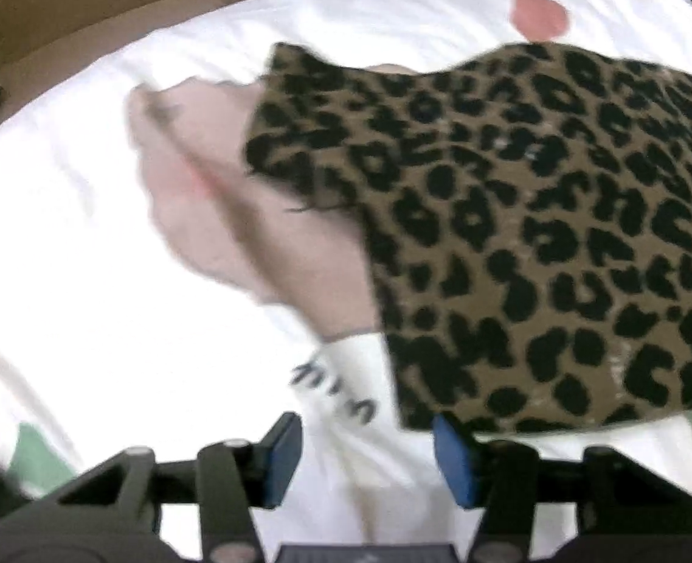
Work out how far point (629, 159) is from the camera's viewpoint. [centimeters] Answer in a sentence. Point (629, 159) lies at roughly 18.4 centimeters from the camera.
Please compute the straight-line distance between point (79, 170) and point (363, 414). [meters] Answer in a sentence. distance from point (79, 170) to point (363, 414) is roughly 0.229 meters
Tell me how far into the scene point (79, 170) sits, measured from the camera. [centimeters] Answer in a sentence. Relative to the camera, point (79, 170) sits at a depth of 24.7 centimeters.
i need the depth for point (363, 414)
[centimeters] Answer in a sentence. Looking through the camera, point (363, 414) is about 18.6 centimeters away.
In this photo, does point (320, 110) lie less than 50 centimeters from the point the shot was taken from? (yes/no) Yes
